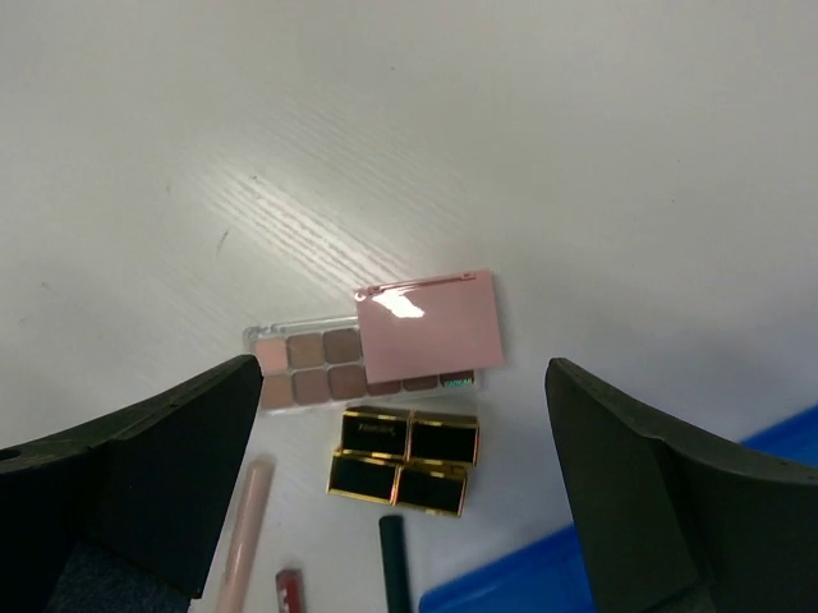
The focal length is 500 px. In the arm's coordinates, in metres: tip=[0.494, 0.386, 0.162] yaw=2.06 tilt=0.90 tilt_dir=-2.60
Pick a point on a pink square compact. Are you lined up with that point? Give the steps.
Pink square compact: at (424, 326)
Going straight down, the gripper lands at: (424, 344)
Gap right in the image ≈ 0.001 m
Gap up in the image ≈ 0.010 m
Image right, in the arm's axes = (cos(yaw), sin(yaw)) = (cos(2.06), sin(2.06)) = (-0.470, 0.883)
Image up, in the arm's axes = (-sin(yaw), cos(yaw)) = (-0.883, -0.470)
Move = gap right × image right + gap up × image up = 0.001 × (-0.470, 0.883) + 0.010 × (-0.883, -0.470) = (-0.009, -0.004) m
New position = tip + move = (0.494, 0.386) + (-0.009, -0.004) = (0.485, 0.382) m
Distance to move = √((-0.009)² + (-0.004)²) = 0.010 m
Lined up (within 0.02 m)? 0.010 < 0.02, so yes
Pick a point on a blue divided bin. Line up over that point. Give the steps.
Blue divided bin: at (538, 580)
Going straight down, the gripper lands at: (424, 344)
Gap right in the image ≈ 0.058 m
Gap up in the image ≈ -0.116 m
Image right, in the arm's axes = (cos(yaw), sin(yaw)) = (cos(2.06), sin(2.06)) = (-0.470, 0.883)
Image up, in the arm's axes = (-sin(yaw), cos(yaw)) = (-0.883, -0.470)
Move = gap right × image right + gap up × image up = 0.058 × (-0.470, 0.883) + (-0.116) × (-0.883, -0.470) = (0.075, 0.106) m
New position = tip + move = (0.494, 0.386) + (0.075, 0.106) = (0.569, 0.492) m
Distance to move = √(0.075² + 0.106²) = 0.130 m
Lined up before the move (within 0.02 m)? 0.130 ≥ 0.02, so no
